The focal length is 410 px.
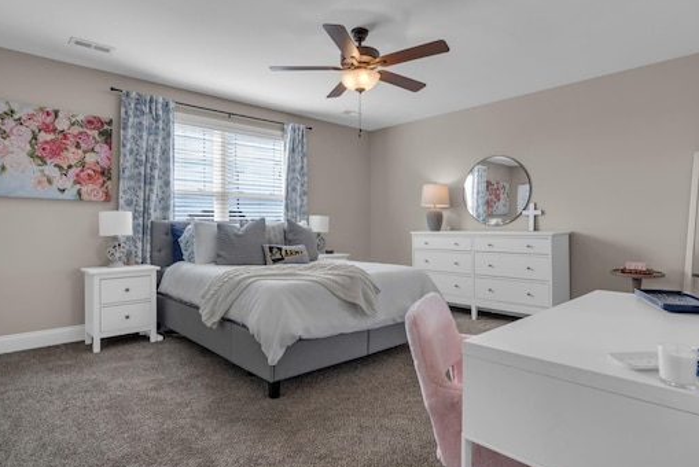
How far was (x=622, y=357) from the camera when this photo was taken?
2.70 ft

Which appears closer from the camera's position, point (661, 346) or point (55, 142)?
point (661, 346)

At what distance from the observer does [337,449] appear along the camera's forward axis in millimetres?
1946

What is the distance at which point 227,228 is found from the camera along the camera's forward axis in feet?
13.1

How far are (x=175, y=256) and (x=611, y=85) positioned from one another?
4.78m

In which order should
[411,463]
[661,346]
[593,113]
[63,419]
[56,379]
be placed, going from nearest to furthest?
[661,346], [411,463], [63,419], [56,379], [593,113]

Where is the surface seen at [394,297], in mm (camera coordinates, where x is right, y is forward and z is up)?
(356, 3247, -507)

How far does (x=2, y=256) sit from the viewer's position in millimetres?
3366

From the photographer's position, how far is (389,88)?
4.45m

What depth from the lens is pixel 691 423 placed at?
0.67 metres

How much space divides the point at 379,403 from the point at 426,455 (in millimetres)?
579

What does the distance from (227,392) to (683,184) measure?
14.0 ft

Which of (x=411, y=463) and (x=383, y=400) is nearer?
(x=411, y=463)

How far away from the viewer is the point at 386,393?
2603mm

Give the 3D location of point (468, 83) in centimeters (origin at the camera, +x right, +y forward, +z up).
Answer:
(126, 434, 160)

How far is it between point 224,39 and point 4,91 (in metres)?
1.95

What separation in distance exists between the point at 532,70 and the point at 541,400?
3.97 metres

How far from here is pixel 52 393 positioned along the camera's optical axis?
2547mm

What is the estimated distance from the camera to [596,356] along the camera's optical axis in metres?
0.86

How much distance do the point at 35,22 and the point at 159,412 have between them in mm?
2961

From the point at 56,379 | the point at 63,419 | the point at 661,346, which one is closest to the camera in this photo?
the point at 661,346

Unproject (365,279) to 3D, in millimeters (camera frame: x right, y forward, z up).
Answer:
(118, 3020, -340)

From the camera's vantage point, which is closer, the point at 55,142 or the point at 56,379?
the point at 56,379
